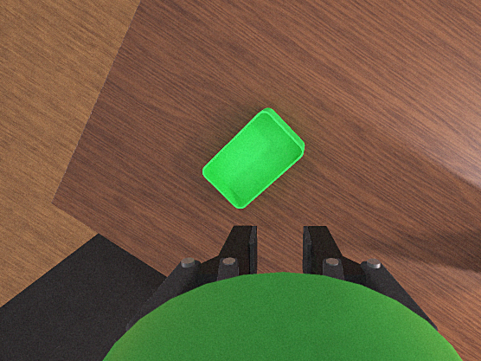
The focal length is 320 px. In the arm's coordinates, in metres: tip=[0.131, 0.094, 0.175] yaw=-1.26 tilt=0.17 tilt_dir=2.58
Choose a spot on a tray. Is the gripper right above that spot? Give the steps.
Tray: at (254, 158)
Spot straight below the gripper: (304, 136)
Gap right in the picture ≈ -0.065 m
Gap up in the picture ≈ -0.033 m
Picture right, in the arm's axes = (cos(yaw), sin(yaw)) = (cos(-1.26), sin(-1.26)) = (0.306, -0.952)
Picture up, in the arm's axes = (-sin(yaw), cos(yaw)) = (0.952, 0.306)
Move = gap right × picture right + gap up × picture up = -0.065 × (0.306, -0.952) + (-0.033) × (0.952, 0.306) = (-0.051, 0.052) m
Target = tip + move = (0.131, 0.094) + (-0.051, 0.052) = (0.080, 0.146) m
Distance to move = √((-0.051)² + 0.052²) = 0.073 m
Lined up (within 0.02 m)? 0.073 ≥ 0.02, so no
